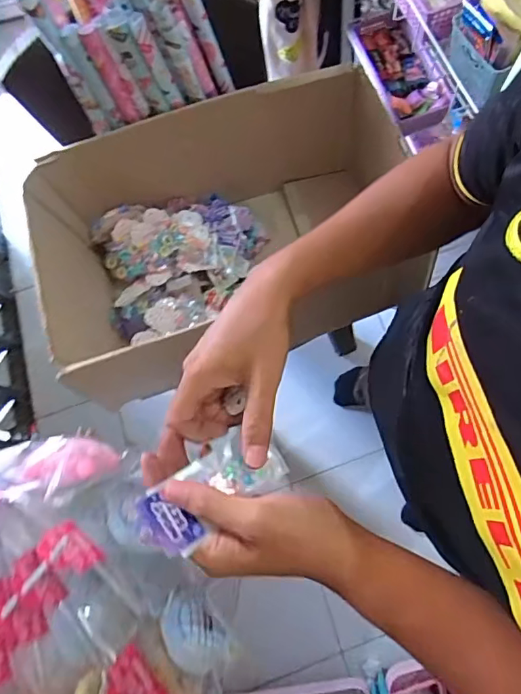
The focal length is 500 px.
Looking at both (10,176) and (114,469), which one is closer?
(114,469)

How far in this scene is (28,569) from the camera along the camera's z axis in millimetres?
439

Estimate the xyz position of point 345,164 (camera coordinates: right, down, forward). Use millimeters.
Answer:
(181, -391, 996)

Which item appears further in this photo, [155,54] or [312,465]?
[312,465]

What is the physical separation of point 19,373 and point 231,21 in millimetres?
1200

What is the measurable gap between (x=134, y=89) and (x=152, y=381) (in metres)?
0.428

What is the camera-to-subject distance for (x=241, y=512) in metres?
0.362

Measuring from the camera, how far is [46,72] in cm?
69.5

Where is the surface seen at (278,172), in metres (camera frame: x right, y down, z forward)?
(0.037, -0.369, 0.997)

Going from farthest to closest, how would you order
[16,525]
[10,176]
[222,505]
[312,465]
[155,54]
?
[10,176]
[312,465]
[155,54]
[16,525]
[222,505]

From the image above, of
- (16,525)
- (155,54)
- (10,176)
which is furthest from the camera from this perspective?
(10,176)

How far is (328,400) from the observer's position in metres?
1.404

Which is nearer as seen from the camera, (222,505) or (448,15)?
(222,505)

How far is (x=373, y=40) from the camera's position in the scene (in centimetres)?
86.7

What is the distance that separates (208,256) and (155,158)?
0.208 meters

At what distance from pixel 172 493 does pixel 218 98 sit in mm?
622

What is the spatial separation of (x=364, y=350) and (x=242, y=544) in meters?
1.097

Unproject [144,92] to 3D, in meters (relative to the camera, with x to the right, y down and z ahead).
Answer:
(-0.176, -0.386, 0.717)

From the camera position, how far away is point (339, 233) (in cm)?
40.7

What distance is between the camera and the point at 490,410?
0.297 meters

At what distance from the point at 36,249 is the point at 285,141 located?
1.556ft

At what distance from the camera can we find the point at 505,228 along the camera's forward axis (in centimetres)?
25.7

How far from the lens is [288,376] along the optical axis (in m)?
1.403
